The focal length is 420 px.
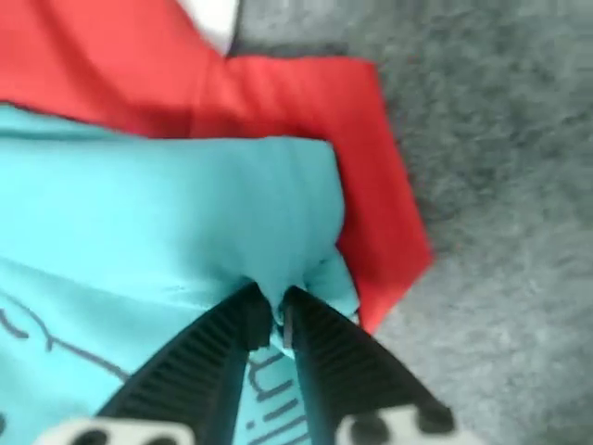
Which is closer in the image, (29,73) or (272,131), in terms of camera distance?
(29,73)

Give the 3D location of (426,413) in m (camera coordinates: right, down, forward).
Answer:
(0.024, 0.035, 0.077)

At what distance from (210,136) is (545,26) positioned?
9.2 cm

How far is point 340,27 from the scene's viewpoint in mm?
116

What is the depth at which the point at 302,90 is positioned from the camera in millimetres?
110

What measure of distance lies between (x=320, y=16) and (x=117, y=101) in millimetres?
59

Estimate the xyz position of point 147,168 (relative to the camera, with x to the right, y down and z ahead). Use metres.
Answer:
(-0.034, -0.013, 0.097)

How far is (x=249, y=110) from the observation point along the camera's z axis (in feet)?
0.370

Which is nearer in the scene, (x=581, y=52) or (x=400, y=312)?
(x=581, y=52)

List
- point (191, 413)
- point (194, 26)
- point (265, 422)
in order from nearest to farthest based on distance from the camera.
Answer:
point (191, 413) → point (194, 26) → point (265, 422)

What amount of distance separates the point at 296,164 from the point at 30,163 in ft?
0.202

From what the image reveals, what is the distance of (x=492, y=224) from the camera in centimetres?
12.3

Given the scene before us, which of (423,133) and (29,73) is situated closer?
(29,73)

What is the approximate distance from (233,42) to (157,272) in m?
0.069

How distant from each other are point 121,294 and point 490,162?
4.28 inches

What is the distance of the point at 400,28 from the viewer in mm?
114

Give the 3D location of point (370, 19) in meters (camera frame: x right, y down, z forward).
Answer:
(0.020, -0.055, 0.115)

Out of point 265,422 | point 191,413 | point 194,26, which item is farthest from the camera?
point 265,422

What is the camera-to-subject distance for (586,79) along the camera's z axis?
110 millimetres

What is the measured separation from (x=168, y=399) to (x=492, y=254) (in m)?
0.097

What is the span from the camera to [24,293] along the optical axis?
10.8 centimetres

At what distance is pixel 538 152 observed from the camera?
4.59 inches

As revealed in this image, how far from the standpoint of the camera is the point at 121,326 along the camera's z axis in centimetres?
11.3
